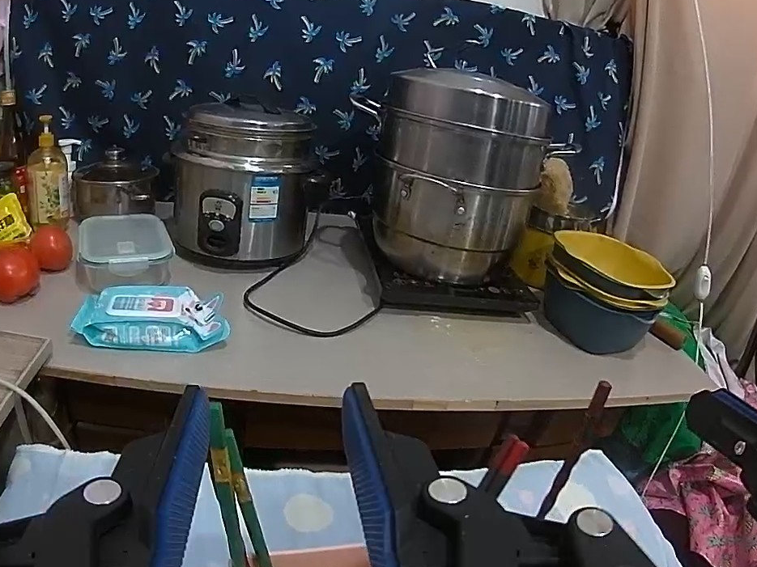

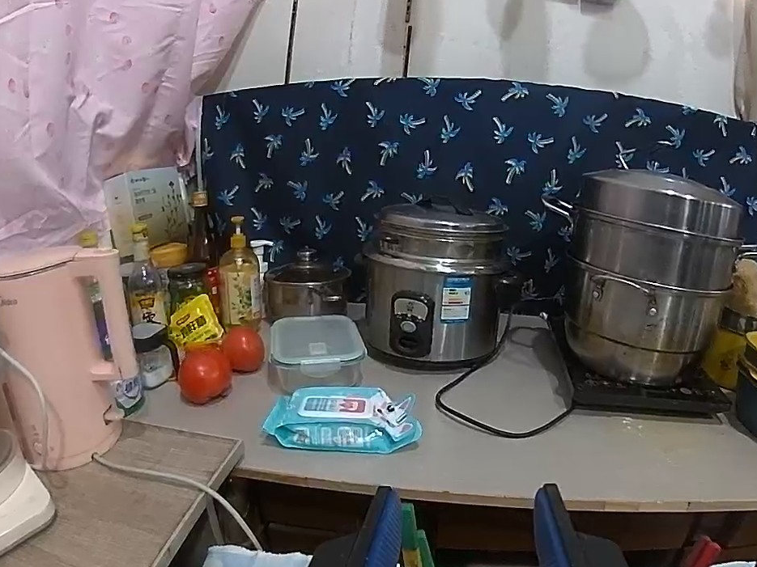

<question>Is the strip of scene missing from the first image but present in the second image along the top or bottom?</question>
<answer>top</answer>
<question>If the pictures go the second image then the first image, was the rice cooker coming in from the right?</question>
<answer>yes</answer>
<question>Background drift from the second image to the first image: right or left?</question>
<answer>left</answer>
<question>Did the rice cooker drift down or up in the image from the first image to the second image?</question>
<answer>down</answer>
